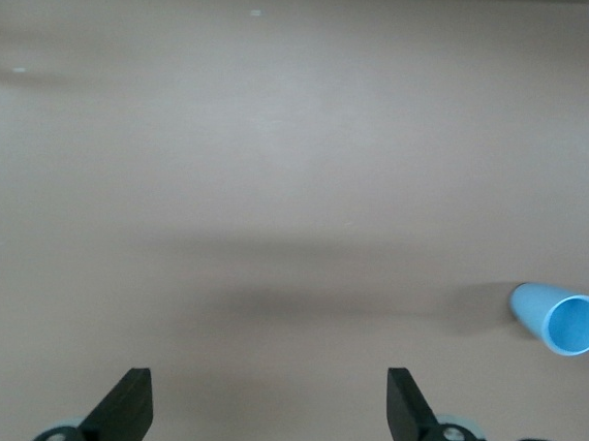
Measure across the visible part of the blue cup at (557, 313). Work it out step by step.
Real size ≈ 7.6 cm
Edge pixels: (547, 346), (565, 289)
Size in pixels = sqrt((565 - 547)^2 + (346 - 289)^2) = 60 px
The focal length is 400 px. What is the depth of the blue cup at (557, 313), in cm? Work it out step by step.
Distance = focal length * real size / size in pixels = 400 * 7.6 / 60 = 50.7 cm
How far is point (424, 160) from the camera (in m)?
0.554
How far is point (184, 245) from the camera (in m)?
0.568
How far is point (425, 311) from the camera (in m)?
0.590
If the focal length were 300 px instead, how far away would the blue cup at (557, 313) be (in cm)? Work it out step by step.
Distance = focal length * real size / size in pixels = 300 * 7.6 / 60 = 38.0 cm
